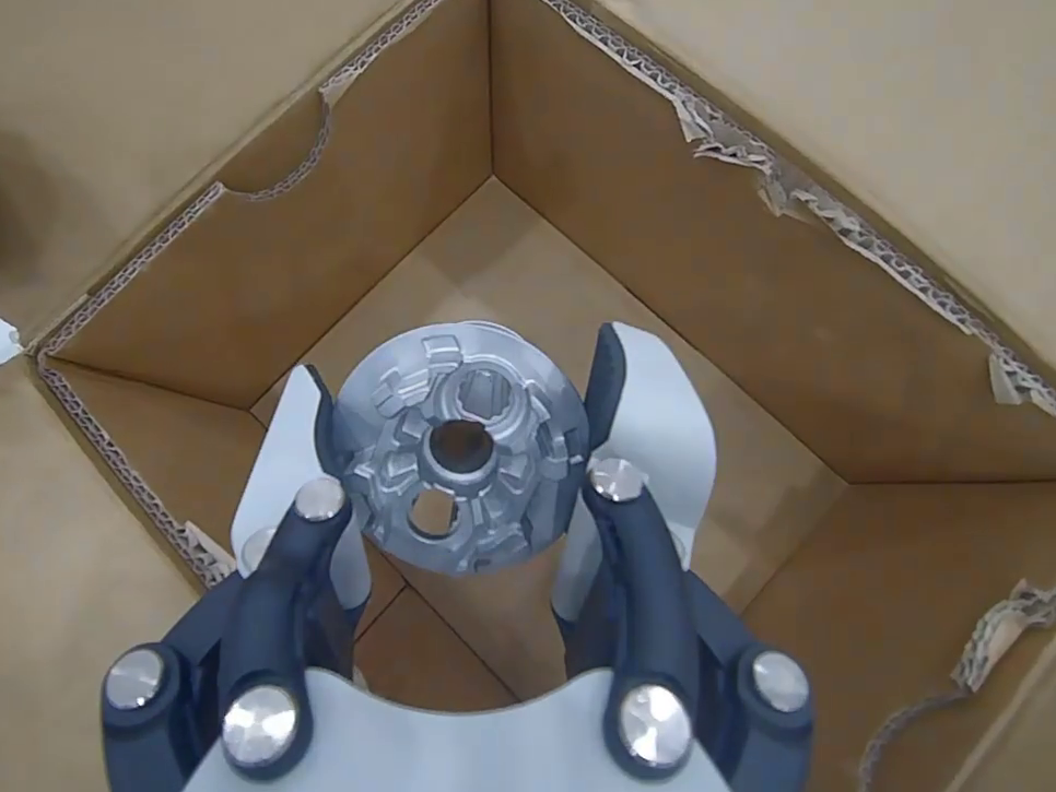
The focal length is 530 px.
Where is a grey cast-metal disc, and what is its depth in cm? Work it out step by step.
Location: (458, 447)
Opposite edges: (437, 324), (490, 569)
Size in pixels = √((490 - 437)² + (569 - 324)²) = 251 px
Real size ≈ 5.3 cm
Distance = focal length · real size / size in pixels = 530 · 5.3 / 251 = 11.2 cm
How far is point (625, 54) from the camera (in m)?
0.196
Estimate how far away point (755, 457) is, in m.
0.304
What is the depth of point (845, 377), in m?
0.231
